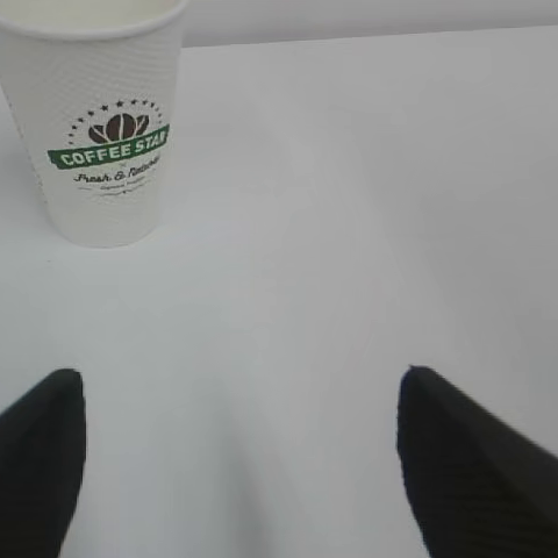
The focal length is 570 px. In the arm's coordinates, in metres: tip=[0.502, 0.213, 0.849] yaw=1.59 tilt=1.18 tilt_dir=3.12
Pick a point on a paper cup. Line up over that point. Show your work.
Paper cup: at (85, 66)
Spot straight below the gripper: below the image
Error right in the image ≈ -0.059 m
Error up in the image ≈ 0.141 m
Image right, in the arm's axes = (cos(yaw), sin(yaw)) = (cos(1.59), sin(1.59)) = (-0.019, 1.000)
Image up, in the arm's axes = (-sin(yaw), cos(yaw)) = (-1.000, -0.019)
Move = error right × image right + error up × image up = -0.059 × (-0.019, 1.000) + 0.141 × (-1.000, -0.019) = (-0.140, -0.062) m
Target = tip + move = (0.502, 0.213) + (-0.140, -0.062) = (0.362, 0.151) m
Length of the move = √((-0.140)² + (-0.062)²) = 0.153 m
Lined up to begin with (within 0.02 m)? 0.153 ≥ 0.02, so no
